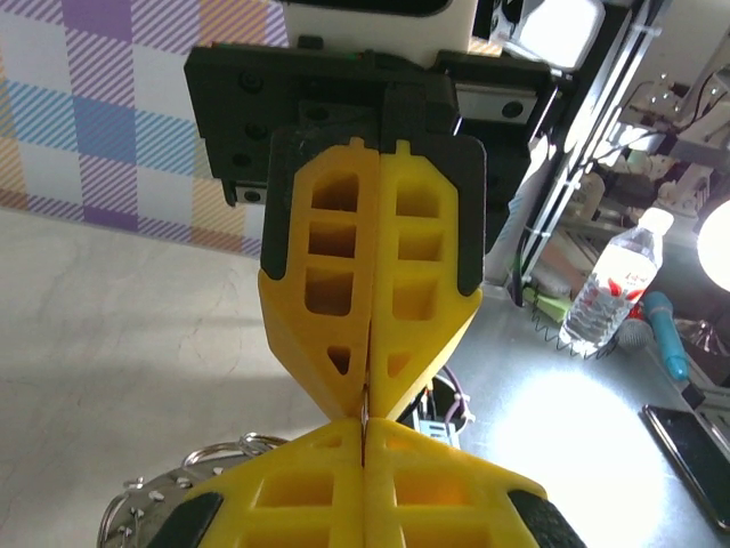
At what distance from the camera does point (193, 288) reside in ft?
1.979

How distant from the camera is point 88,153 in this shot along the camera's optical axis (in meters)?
0.690

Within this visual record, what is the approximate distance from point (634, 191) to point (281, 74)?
1366mm

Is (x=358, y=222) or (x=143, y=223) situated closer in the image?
(x=358, y=222)

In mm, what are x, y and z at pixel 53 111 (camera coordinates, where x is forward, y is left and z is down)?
(656, 452, -243)

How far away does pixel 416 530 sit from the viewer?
58mm

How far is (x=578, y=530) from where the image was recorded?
43.5 cm

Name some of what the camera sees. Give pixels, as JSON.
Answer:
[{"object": "keyring", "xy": [211, 457]}]

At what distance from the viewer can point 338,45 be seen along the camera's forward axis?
0.130 m

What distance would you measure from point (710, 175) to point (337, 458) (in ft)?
4.459

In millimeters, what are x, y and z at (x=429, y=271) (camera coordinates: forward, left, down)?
(102, -16, -1)

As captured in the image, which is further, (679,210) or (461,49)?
(679,210)

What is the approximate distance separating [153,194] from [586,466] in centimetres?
72.3

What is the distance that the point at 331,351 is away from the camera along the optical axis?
9.6 cm

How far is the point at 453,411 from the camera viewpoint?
1.717ft

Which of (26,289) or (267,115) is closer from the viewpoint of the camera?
(267,115)

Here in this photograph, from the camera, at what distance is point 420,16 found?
11.9 centimetres

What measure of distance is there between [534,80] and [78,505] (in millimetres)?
425
